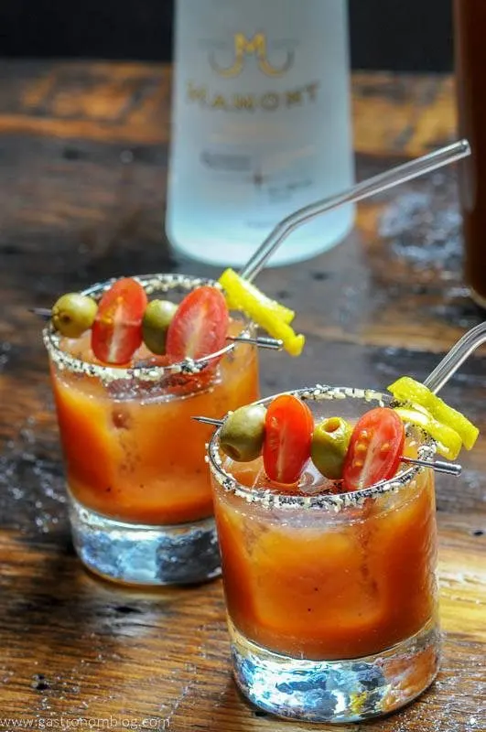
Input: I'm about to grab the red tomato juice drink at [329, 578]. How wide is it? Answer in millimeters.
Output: approx. 73 mm
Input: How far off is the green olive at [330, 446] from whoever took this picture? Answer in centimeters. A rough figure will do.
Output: approx. 74 cm
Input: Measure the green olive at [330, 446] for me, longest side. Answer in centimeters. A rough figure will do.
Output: approx. 2 cm
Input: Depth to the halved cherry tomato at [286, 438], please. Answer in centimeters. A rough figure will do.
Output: approx. 75 cm
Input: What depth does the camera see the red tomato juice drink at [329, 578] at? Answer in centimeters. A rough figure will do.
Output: approx. 75 cm
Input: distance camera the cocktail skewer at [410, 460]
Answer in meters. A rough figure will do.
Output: approx. 0.75 m
